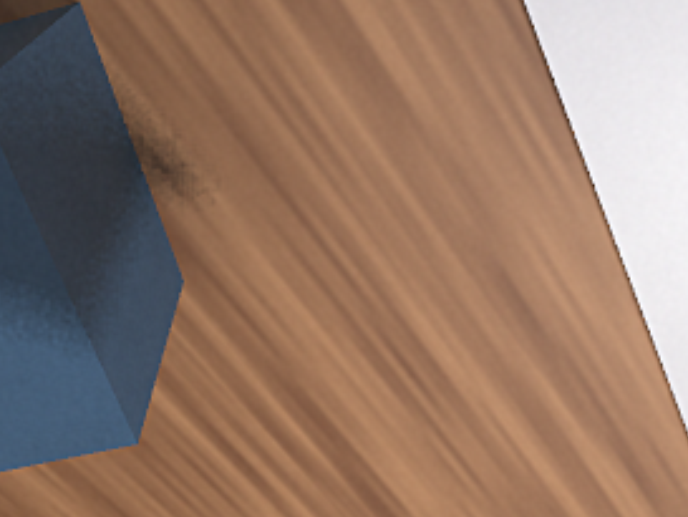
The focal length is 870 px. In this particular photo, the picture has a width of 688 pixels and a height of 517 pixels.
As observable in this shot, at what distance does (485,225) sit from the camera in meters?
0.146

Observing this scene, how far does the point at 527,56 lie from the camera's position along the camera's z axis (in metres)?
0.134

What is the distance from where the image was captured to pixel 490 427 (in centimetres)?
16.3

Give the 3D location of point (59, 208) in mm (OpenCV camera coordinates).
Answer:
(-33, -6, 102)

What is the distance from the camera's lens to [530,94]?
0.449 ft

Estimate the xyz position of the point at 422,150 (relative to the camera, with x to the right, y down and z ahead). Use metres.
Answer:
(0.012, -0.016, 0.140)

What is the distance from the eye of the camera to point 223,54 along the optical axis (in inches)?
5.24

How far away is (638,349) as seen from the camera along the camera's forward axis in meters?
0.157

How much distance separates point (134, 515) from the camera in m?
0.171

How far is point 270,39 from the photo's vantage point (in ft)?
0.434

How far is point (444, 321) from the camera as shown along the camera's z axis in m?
0.153
